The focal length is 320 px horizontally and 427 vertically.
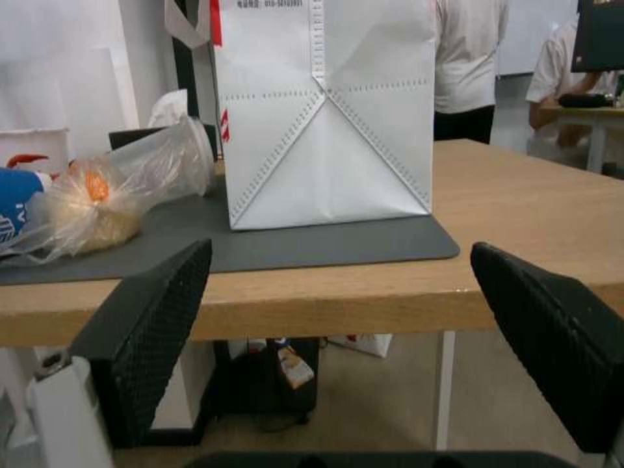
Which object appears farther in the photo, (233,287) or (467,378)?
(467,378)

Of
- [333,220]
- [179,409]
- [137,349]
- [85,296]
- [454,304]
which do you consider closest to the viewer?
[137,349]

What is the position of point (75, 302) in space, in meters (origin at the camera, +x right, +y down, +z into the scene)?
(-0.167, 0.035, 0.223)

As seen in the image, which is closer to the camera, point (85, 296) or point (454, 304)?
point (454, 304)

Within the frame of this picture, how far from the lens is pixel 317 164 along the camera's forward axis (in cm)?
29.0

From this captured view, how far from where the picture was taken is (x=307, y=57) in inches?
10.74

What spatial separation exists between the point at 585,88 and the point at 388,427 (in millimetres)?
1230

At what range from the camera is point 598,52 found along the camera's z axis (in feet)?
3.24

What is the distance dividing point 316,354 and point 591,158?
3.677 ft

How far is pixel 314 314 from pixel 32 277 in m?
0.25

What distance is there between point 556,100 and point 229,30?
1610mm

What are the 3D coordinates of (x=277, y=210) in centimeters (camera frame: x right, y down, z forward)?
(-3.1, -1.9, 30.0)

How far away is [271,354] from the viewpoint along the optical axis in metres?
1.29

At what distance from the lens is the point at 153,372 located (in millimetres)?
79

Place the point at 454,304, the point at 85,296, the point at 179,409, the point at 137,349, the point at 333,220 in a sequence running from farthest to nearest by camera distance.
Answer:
the point at 179,409 → the point at 333,220 → the point at 85,296 → the point at 454,304 → the point at 137,349

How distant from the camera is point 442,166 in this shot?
0.51 m

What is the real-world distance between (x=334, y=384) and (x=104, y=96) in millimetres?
1041

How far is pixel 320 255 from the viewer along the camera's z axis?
9.67 inches

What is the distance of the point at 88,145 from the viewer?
0.83 metres

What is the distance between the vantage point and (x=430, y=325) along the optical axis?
188 millimetres

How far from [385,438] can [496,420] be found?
37.6 cm

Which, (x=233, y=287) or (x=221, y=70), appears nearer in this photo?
(x=233, y=287)

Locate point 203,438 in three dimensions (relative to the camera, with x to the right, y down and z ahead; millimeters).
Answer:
(-369, 521, 1085)
